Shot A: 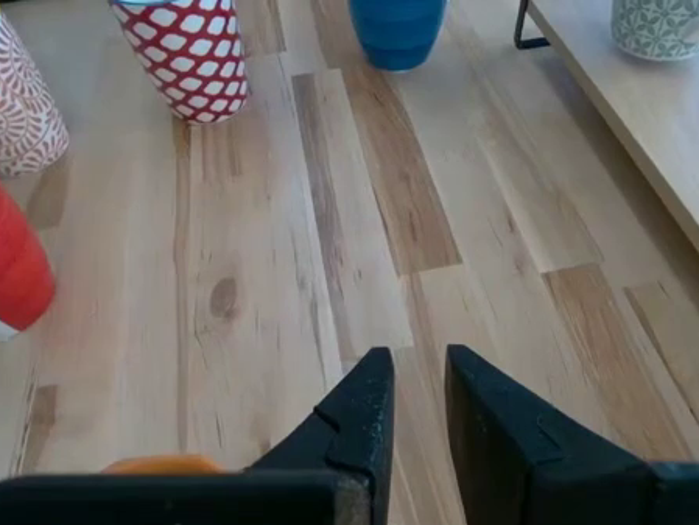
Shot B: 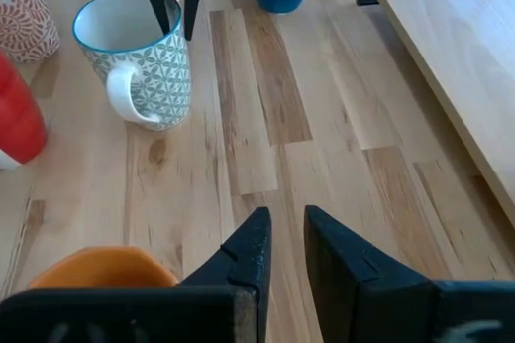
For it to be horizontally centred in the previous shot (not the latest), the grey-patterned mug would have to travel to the left.
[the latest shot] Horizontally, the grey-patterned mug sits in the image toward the left.
